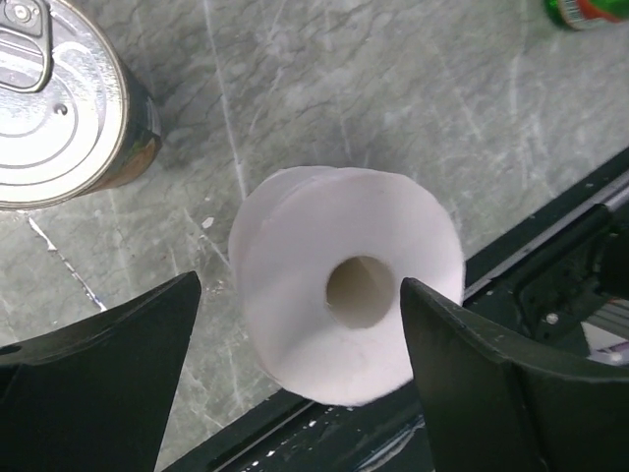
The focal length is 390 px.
Counting the white roll and the green bottle at (564, 17), how many lie further left in the image than the green bottle at (564, 17): none or one?

One

Which of the green bottle at (564, 17) or the white roll could a straight wire from the camera reach using the shorter length?

The white roll

Would telling the robot to swing its gripper rightward in the camera frame send it toward it or away from it, with respect to the green bottle at (564, 17)?

Toward it

In top-left-origin pixel coordinates, would checking whether the y of the white roll is below the y of the green bottle at (564, 17) numerically return true?

No

